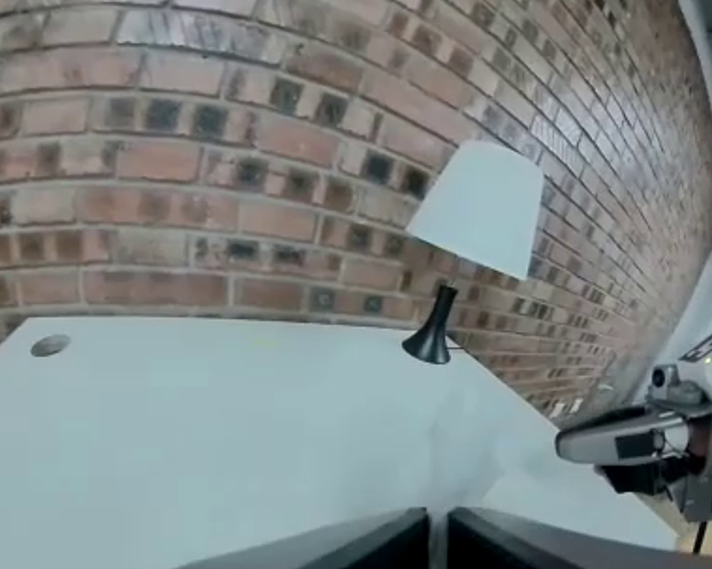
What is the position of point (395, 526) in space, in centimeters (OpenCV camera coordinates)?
(0.9, 7.7, 6.9)

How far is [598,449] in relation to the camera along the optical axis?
141mm

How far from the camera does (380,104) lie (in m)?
0.461

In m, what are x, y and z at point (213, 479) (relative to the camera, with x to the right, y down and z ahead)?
(-0.126, 0.147, 0.193)

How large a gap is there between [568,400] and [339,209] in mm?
1473

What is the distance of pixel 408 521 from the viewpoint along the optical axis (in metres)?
0.073

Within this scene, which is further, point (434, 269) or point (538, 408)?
point (538, 408)

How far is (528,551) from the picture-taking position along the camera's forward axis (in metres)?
0.042

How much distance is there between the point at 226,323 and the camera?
18.32 inches

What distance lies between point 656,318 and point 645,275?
761 mm

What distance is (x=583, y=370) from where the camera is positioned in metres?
1.075

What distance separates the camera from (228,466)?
0.209 meters

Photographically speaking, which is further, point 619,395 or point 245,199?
point 619,395

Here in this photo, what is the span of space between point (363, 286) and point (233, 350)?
0.261m

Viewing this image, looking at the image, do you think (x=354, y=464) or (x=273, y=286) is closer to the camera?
(x=354, y=464)

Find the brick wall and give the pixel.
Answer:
(192, 123)

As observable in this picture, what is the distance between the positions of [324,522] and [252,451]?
0.096 metres

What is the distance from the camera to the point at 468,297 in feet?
2.145
